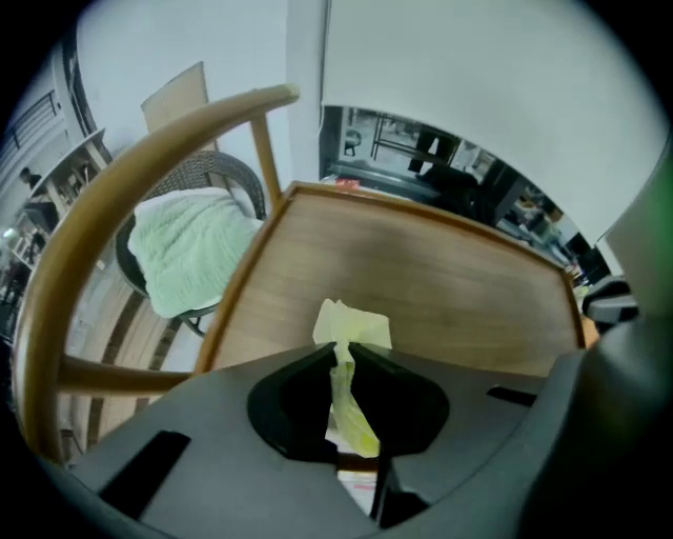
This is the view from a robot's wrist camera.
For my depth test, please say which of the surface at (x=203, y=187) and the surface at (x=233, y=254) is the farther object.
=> the surface at (x=203, y=187)
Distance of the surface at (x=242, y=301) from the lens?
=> about 13.9 cm
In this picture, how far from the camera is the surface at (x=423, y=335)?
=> about 13.6 cm
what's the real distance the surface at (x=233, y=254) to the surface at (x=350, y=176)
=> about 66.4 cm
